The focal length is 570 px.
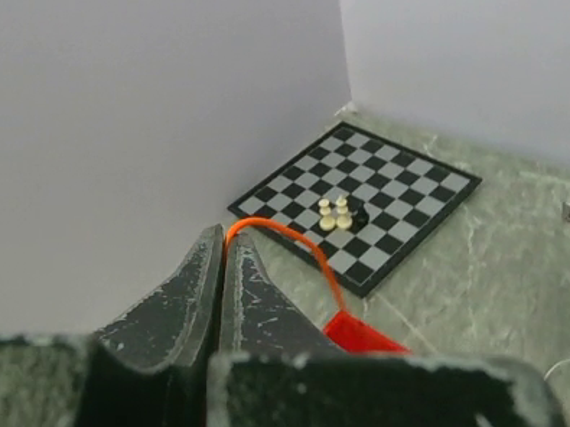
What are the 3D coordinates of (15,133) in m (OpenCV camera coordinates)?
(-0.332, -0.098, 0.670)

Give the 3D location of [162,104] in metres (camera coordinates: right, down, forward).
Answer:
(-0.185, -0.164, 0.834)

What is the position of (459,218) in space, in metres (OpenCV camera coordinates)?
(0.284, 0.007, 0.943)

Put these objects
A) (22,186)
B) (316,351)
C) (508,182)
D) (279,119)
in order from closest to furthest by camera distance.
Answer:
(316,351) < (22,186) < (508,182) < (279,119)

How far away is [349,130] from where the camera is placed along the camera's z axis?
1.131 m

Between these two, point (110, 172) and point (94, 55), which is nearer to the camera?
point (94, 55)

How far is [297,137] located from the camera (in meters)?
1.134

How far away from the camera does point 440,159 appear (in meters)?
1.057

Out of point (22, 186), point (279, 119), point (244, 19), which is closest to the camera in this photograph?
point (22, 186)

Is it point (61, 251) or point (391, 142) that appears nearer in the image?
point (61, 251)

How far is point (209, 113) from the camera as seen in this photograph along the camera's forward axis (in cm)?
91.8

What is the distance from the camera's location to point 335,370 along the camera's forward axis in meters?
0.034

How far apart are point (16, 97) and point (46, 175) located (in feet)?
0.372

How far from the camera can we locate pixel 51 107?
69.4cm

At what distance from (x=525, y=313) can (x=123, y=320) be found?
80.4cm

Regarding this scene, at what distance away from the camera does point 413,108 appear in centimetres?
115.4

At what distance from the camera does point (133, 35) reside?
75.5cm

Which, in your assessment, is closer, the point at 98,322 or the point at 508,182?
the point at 98,322

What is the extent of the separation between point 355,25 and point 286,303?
1.092 meters

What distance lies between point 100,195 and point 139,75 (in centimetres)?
18.1

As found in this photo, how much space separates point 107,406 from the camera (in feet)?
0.138

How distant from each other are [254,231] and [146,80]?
1.103ft

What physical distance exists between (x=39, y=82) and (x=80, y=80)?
57mm
